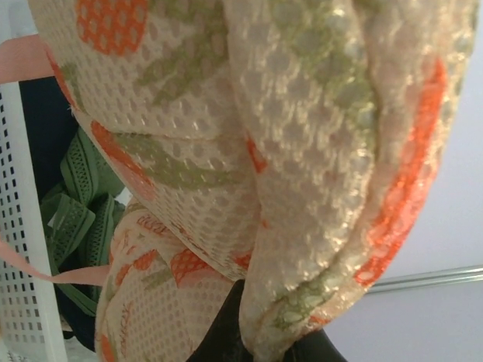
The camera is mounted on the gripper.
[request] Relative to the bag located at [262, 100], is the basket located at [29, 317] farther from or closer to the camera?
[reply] farther
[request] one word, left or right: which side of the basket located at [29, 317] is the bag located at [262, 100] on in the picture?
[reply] right
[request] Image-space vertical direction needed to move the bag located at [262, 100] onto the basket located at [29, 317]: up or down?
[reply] down
